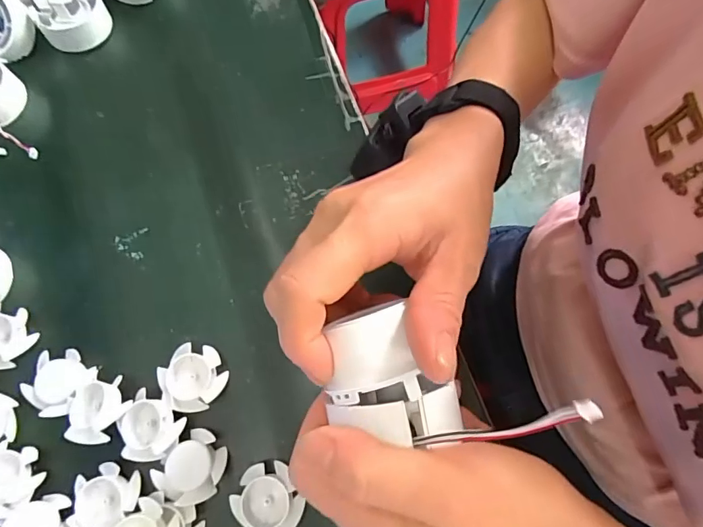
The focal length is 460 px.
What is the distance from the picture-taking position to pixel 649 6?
0.226 metres

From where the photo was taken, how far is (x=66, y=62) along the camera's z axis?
38.1 cm

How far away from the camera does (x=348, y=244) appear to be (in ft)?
0.554

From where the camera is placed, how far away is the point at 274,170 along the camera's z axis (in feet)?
1.105

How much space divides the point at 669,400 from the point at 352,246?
187mm

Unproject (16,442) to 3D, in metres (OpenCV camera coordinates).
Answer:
(-0.211, 0.113, 0.289)

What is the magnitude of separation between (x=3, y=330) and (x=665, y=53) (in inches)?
16.66

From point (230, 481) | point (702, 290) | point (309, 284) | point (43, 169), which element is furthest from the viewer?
point (43, 169)

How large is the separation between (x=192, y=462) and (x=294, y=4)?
14.00 inches

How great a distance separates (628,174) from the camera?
0.737ft

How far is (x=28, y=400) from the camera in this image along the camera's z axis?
29.1cm

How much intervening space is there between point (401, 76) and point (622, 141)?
89.6cm

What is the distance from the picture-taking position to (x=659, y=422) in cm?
25.2

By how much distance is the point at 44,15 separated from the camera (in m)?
0.372

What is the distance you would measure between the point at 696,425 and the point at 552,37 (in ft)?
0.770

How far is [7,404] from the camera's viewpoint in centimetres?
28.6

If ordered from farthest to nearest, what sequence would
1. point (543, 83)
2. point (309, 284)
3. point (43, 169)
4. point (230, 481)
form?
1. point (43, 169)
2. point (543, 83)
3. point (230, 481)
4. point (309, 284)

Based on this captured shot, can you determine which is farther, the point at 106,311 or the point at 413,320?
the point at 106,311

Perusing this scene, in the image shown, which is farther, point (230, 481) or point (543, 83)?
point (543, 83)

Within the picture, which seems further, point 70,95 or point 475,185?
point 70,95

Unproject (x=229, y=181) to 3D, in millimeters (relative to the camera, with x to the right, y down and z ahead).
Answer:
(-90, -61, 338)

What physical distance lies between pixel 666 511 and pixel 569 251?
207 mm

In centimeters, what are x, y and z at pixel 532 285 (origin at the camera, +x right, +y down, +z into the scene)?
(16.8, 2.1, 42.5)
